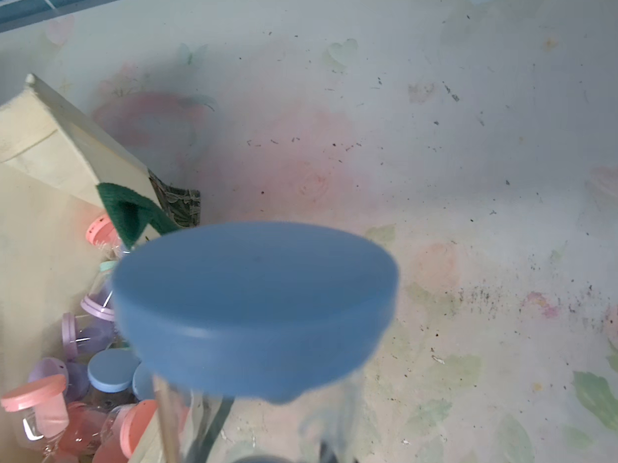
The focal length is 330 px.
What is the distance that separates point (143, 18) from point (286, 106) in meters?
0.260

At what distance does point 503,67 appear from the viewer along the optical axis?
1.351ft

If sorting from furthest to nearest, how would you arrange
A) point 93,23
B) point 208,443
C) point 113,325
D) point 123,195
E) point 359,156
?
point 93,23 → point 359,156 → point 113,325 → point 123,195 → point 208,443

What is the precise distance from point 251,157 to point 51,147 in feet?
0.740

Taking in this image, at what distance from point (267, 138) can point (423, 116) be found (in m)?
0.172

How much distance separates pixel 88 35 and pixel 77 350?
438 millimetres

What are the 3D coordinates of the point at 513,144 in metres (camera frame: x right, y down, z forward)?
(0.201, -0.080, 0.390)

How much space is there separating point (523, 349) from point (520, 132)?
0.666ft

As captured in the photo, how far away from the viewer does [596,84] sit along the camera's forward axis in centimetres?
40.1

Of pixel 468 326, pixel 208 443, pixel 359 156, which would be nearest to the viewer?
pixel 208 443

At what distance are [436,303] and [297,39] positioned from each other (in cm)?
33.3

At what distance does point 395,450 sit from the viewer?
12.60 inches

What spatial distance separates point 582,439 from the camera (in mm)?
320

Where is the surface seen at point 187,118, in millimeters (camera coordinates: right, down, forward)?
(-159, -135, 422)

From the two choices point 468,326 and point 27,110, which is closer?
point 27,110

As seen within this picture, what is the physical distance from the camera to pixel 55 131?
0.193 metres

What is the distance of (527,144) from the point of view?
0.389 m

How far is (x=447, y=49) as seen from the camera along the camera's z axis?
16.59 inches

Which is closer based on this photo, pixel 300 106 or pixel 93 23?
pixel 300 106

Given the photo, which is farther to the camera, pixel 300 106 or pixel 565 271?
pixel 300 106

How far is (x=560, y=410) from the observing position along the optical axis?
327 mm

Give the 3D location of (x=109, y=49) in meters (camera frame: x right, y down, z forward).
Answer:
(-0.290, -0.246, 0.461)

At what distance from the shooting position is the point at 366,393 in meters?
0.334
